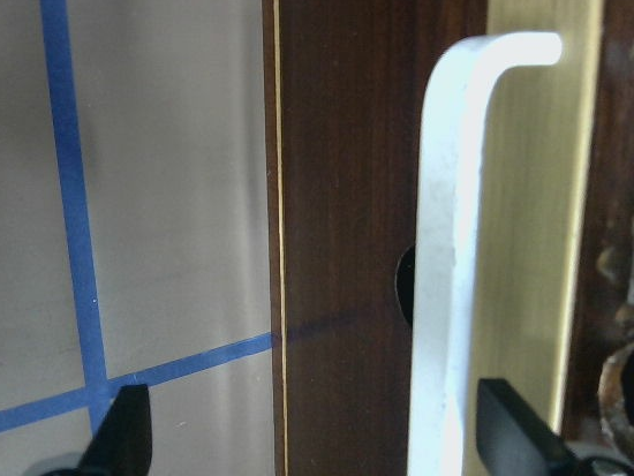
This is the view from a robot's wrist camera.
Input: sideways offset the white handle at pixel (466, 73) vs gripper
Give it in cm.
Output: The off-center distance of the white handle at pixel (466, 73) from the gripper centerline is 3.1 cm right.
